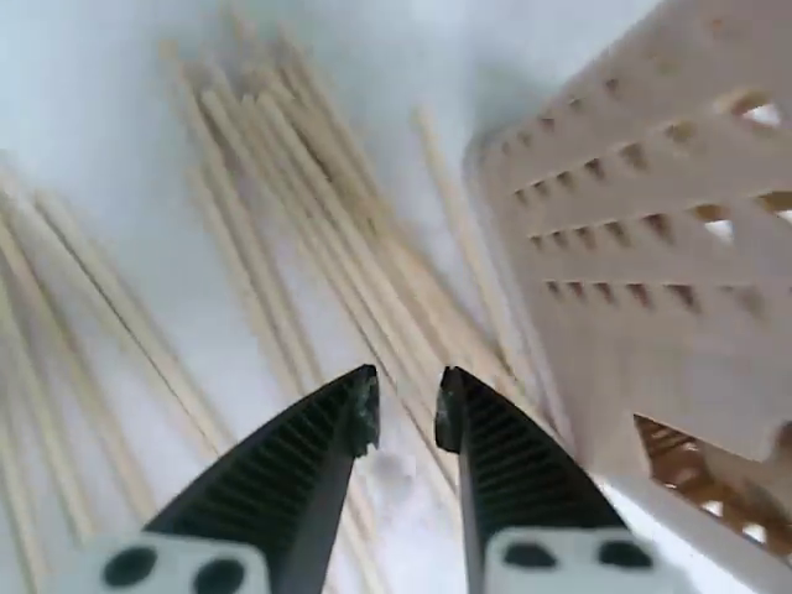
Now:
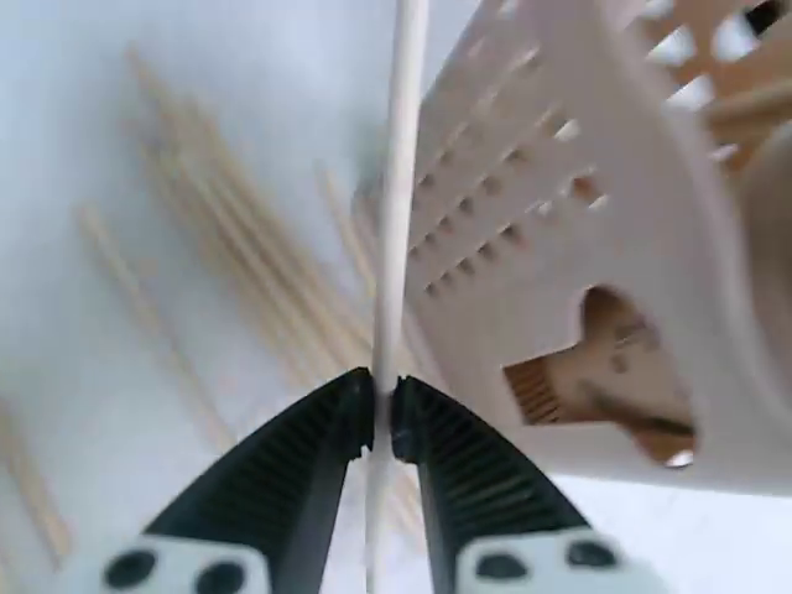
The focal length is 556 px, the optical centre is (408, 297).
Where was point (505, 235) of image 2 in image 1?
[674, 291]
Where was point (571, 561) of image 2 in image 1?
on the gripper
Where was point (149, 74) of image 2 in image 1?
out of view
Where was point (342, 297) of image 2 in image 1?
[434, 263]
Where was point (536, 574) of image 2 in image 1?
on the gripper
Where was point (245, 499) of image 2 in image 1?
on the gripper
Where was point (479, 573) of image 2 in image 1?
on the gripper
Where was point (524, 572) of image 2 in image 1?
on the gripper
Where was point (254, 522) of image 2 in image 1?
on the gripper
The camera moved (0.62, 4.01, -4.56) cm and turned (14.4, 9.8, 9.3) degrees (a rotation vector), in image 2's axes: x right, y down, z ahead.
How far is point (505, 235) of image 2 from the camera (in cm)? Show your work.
In image 1: (674, 291)
Lens distortion: small
Without the rotation = (674, 291) rotated by (-14.4, -9.8, -9.3) degrees = (576, 395)
Parallax in y = 395 - 235 = 160 px
Pixels from centre = 395 - 297 = 98 px
Depth = (focal length * move down - pixels from centre * move ahead) / parallax = (556 * 4.01 - 98 * (-4.56)) / 160 = (2229.56 - (-446.88)) / 160 = 2676.44 / 160 = 16.7 cm
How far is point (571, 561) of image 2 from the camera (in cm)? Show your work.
In image 1: it moves with the camera, so can't triangulate
Estimated depth: about 7.7 cm
